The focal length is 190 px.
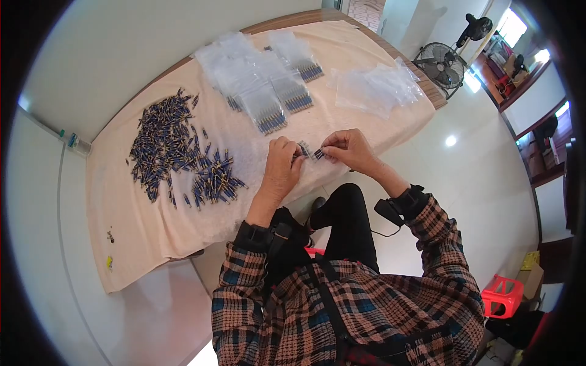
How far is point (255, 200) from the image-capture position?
34.6 cm

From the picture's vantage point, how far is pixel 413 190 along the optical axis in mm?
300

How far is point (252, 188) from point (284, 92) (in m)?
0.254

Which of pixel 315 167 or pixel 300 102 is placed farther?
pixel 300 102

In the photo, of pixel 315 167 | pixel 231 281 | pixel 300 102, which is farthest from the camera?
pixel 300 102

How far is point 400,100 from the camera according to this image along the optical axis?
407mm

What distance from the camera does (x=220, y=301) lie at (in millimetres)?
273

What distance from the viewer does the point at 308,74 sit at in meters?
0.444

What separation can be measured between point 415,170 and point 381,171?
1157 millimetres

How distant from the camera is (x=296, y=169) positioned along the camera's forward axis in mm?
367

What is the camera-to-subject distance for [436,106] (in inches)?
16.74

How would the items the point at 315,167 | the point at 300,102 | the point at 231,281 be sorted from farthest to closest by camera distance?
the point at 300,102
the point at 315,167
the point at 231,281

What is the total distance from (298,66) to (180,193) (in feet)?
1.480

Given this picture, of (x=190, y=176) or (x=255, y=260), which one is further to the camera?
(x=190, y=176)

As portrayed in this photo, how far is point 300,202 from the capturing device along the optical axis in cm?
113.5

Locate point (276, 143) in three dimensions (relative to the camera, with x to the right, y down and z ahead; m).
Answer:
(-0.033, -0.086, 0.367)

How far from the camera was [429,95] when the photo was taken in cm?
43.7

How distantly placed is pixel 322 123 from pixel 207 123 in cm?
29.2

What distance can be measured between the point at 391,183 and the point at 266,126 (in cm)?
29.3

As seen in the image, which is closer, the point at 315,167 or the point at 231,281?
the point at 231,281

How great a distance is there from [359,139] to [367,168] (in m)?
0.053

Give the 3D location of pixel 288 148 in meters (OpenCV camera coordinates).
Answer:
(-0.008, -0.073, 0.353)

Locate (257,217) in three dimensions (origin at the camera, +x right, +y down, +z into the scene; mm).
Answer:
(-64, 56, 332)
